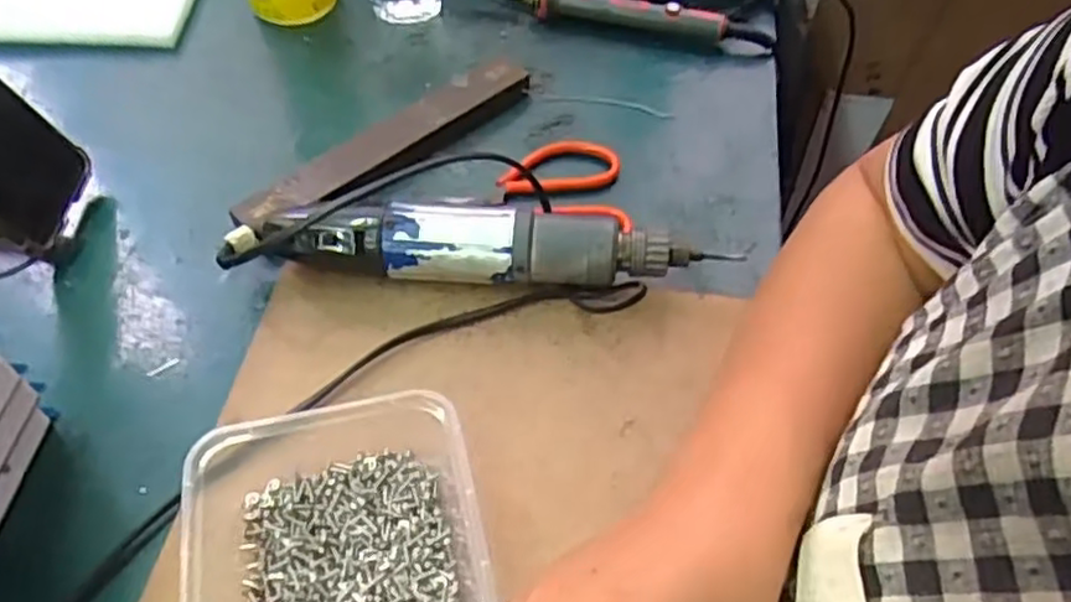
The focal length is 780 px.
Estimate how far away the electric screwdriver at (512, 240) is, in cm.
41.7
